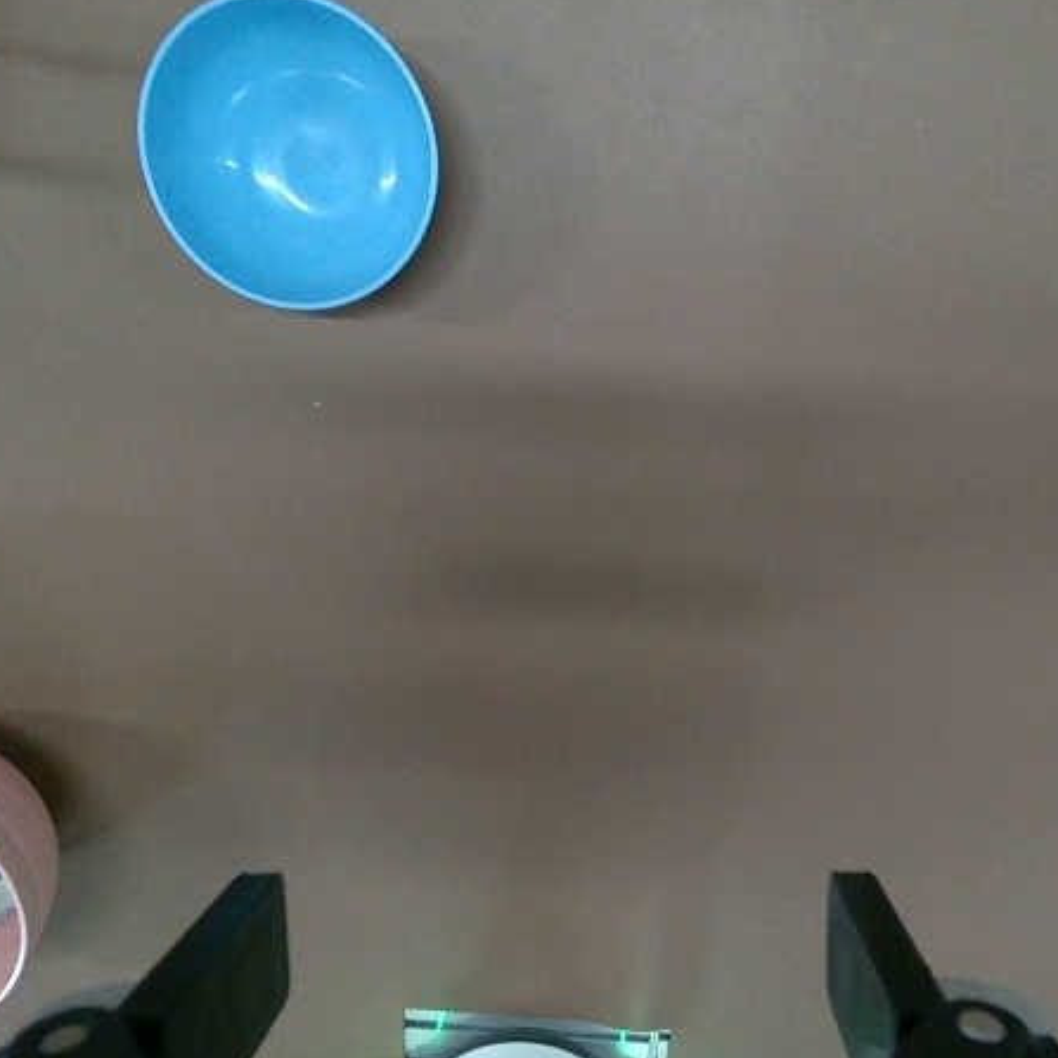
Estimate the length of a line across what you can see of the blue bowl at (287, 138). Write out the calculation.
Real size ~ 13.3 cm
Edges: (168, 228), (406, 69)
Size in pixels = sqrt((406 - 168)**2 + (228 - 69)**2) = 286 px
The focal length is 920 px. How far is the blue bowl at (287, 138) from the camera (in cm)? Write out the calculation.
Depth = focal length * real size / size in pixels = 920 * 13.3 / 286 = 42.8 cm
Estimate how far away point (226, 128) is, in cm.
43.2
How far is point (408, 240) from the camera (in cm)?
42.9
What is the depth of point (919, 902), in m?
0.620
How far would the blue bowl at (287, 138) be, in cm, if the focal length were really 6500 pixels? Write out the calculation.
Depth = focal length * real size / size in pixels = 6500 * 13.3 / 286 = 302.3 cm
